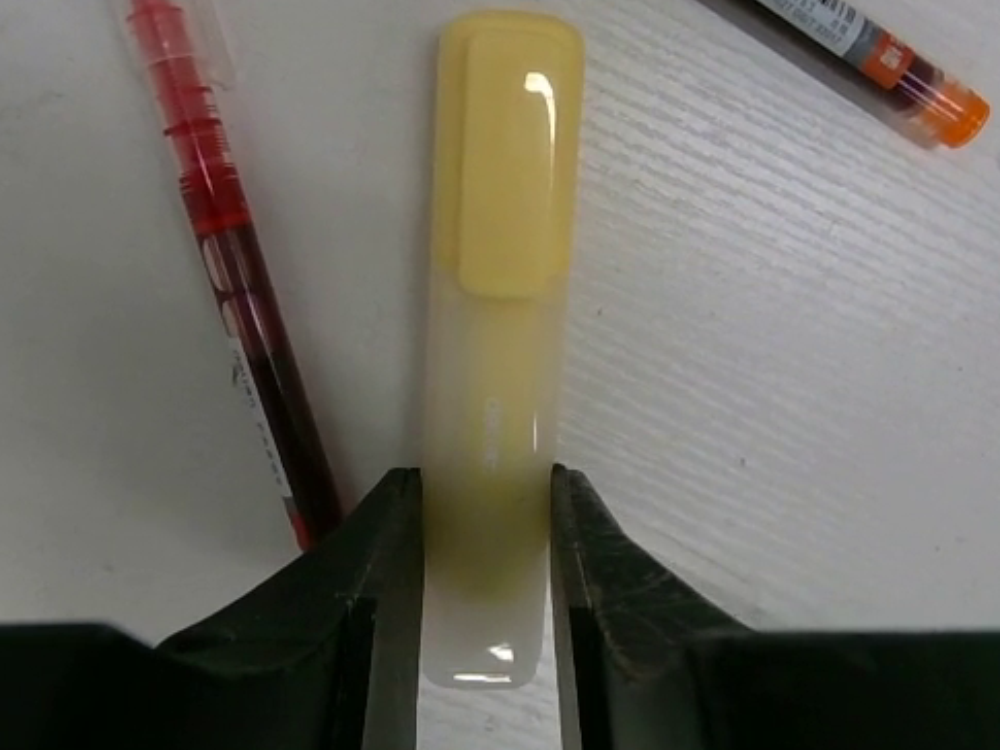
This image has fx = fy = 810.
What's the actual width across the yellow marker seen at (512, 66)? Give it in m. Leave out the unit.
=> 0.023
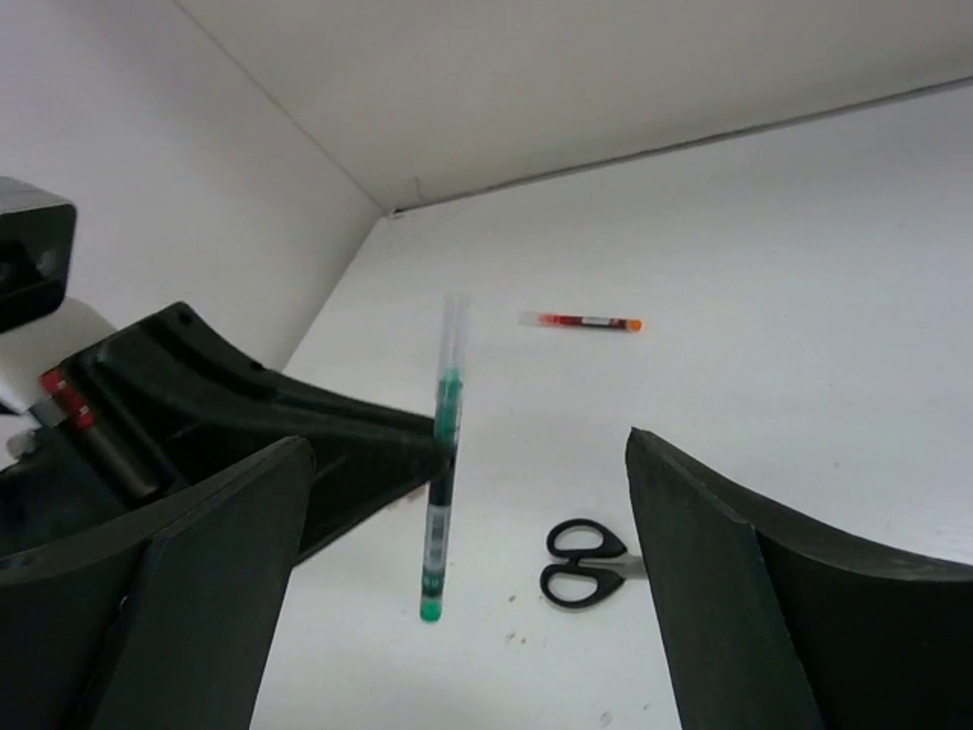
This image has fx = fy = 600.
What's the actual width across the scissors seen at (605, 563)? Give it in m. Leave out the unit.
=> 0.067
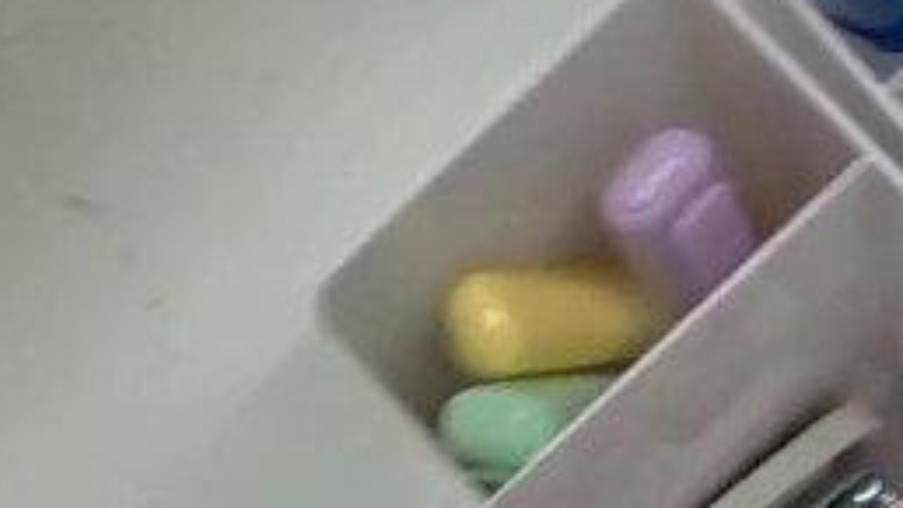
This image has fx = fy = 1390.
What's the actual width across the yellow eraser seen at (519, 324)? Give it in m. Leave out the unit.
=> 0.021
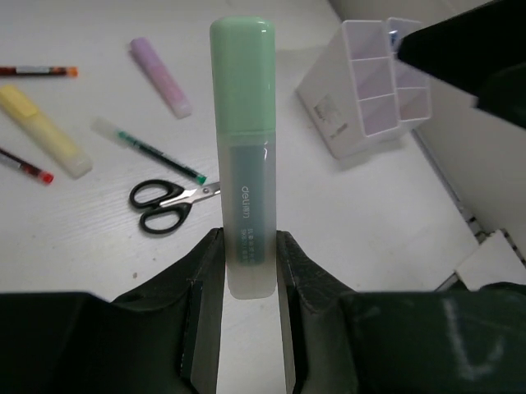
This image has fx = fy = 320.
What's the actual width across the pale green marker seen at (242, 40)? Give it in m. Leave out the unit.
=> 0.023
